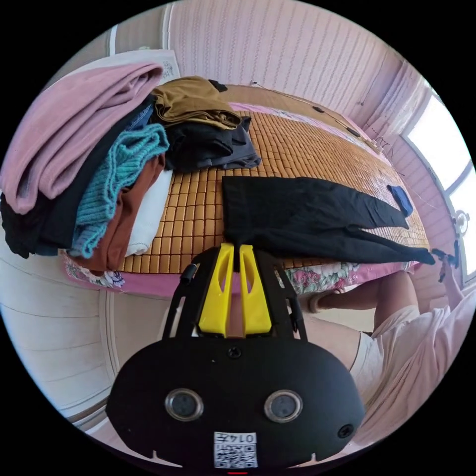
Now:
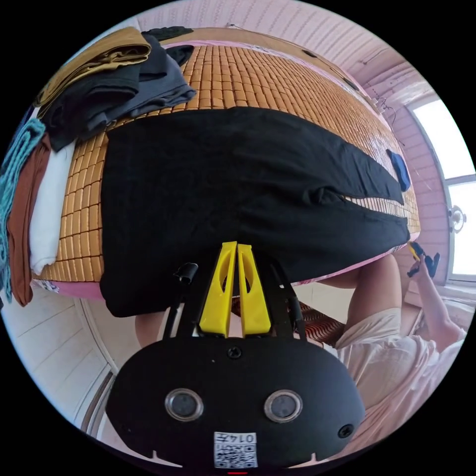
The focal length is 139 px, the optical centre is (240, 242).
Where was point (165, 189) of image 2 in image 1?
[264, 219]
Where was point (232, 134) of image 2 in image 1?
[295, 192]
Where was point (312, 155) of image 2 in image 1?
[337, 204]
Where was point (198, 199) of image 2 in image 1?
[284, 227]
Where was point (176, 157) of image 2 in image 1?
[267, 202]
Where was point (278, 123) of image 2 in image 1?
[317, 185]
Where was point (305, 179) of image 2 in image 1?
[335, 219]
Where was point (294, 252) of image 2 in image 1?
[334, 260]
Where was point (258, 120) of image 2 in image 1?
[306, 183]
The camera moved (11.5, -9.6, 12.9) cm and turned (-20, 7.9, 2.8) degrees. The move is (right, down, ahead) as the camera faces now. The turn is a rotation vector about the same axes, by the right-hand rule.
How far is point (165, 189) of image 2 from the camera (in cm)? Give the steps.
Same point in image 1: (264, 219)
Lens distortion: too large to triangulate
Depth ≈ 17.2 cm
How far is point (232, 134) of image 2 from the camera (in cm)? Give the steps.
Same point in image 1: (295, 192)
Lens distortion: too large to triangulate
Depth ≈ 18.9 cm
